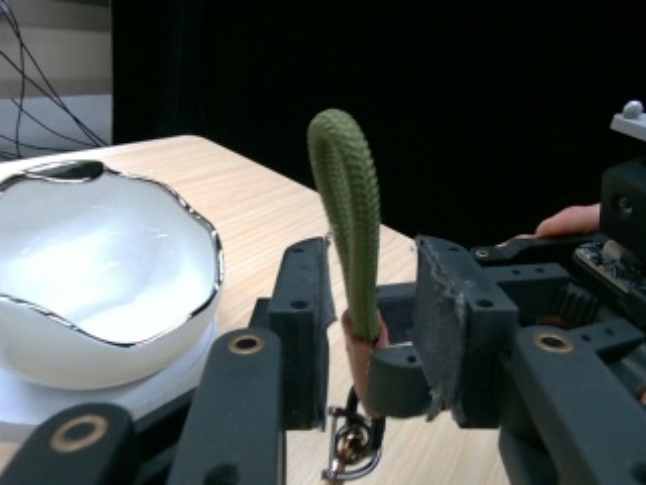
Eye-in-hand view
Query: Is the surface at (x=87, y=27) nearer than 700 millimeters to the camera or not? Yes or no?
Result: no
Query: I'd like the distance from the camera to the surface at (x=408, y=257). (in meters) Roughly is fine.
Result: 0.48 meters
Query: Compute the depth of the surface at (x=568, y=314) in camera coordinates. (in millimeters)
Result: 165 millimeters
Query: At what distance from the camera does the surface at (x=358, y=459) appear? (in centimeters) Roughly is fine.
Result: 16 centimeters
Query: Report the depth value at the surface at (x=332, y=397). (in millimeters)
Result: 299 millimeters
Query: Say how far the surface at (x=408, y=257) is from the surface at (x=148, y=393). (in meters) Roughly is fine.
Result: 0.31 meters
